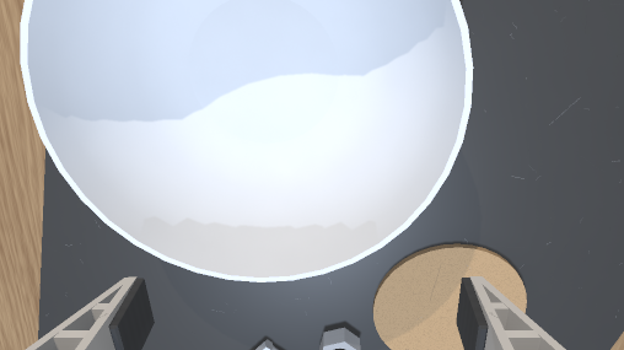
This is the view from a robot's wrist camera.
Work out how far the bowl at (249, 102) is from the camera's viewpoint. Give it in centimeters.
26.6
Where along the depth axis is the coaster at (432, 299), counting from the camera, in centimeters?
32.0
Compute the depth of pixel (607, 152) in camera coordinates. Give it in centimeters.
27.6
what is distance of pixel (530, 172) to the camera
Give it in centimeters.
28.3
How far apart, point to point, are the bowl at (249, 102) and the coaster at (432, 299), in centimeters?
17.4
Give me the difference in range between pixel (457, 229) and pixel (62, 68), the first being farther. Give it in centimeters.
7.7
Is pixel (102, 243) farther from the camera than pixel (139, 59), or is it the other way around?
pixel (102, 243)
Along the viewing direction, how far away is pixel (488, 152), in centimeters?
27.8
